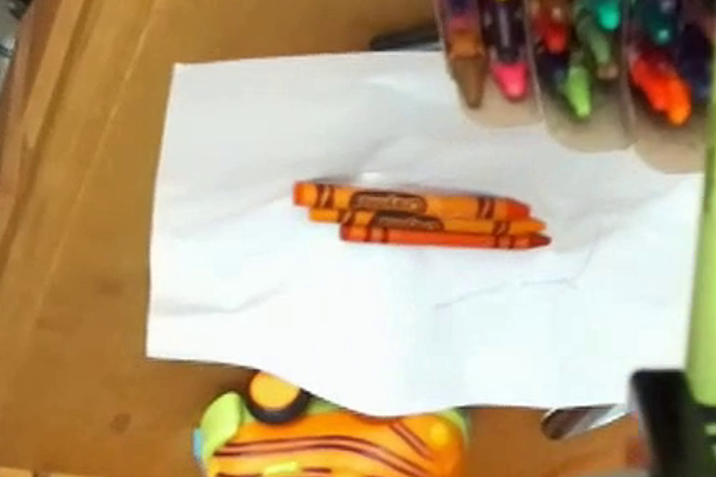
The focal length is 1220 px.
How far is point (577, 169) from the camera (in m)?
0.441
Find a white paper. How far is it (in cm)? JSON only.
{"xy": [401, 330], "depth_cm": 50.8}
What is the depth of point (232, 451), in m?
0.532
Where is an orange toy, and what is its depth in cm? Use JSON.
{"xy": [335, 471], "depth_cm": 52.8}
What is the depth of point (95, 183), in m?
0.431
